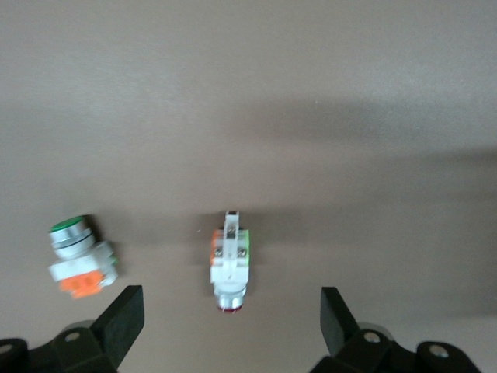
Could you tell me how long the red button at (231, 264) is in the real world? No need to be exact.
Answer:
8 centimetres
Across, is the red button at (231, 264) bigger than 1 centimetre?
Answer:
Yes
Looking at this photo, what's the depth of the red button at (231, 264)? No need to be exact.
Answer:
24 centimetres
